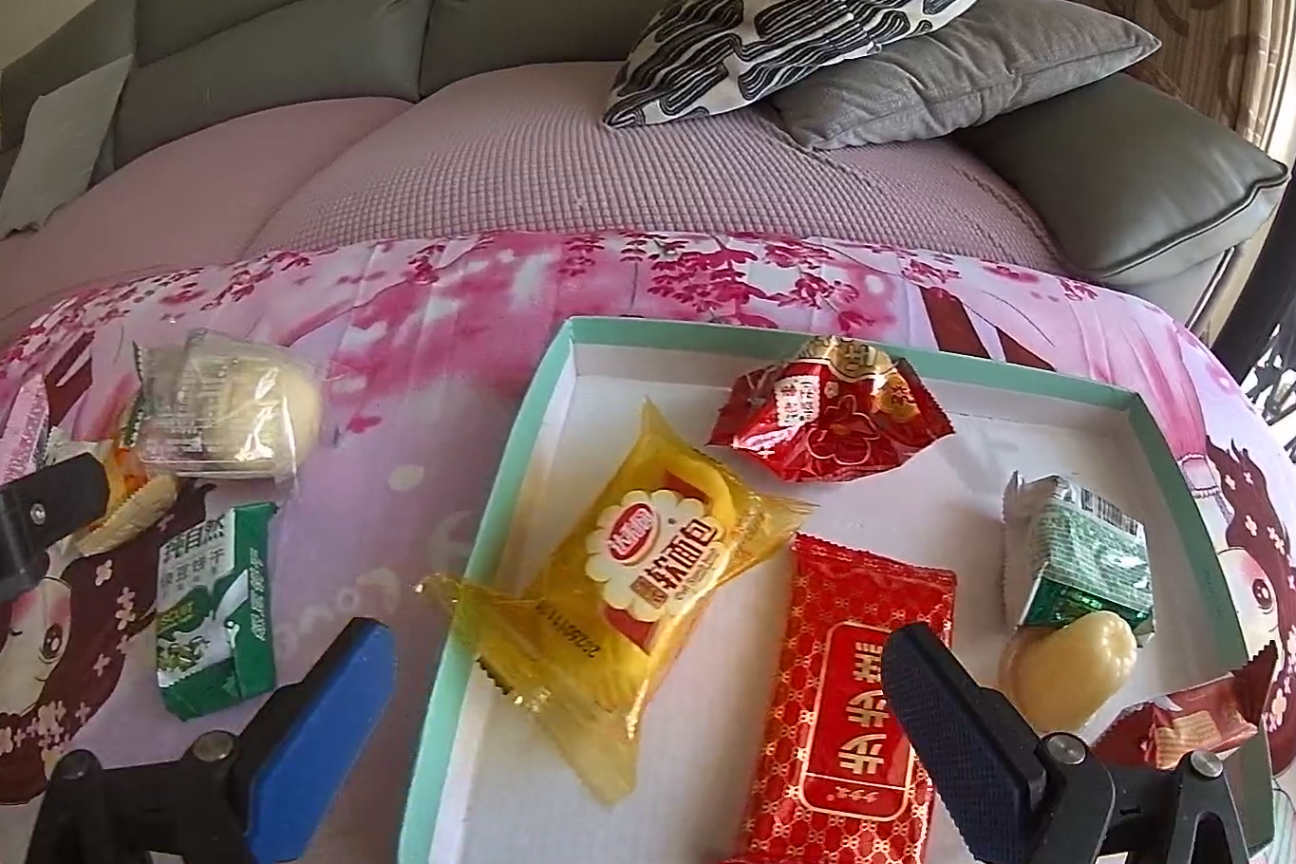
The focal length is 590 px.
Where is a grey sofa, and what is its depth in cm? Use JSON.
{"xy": [291, 10], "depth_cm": 67.6}
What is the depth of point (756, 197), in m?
0.38
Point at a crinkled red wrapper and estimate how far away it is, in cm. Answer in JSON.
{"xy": [828, 419], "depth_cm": 19.8}
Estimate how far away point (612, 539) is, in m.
0.15
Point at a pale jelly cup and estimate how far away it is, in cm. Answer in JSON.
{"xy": [1070, 666], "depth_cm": 13.4}
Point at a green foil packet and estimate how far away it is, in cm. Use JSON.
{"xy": [1084, 552], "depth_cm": 15.8}
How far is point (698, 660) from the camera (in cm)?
17.2
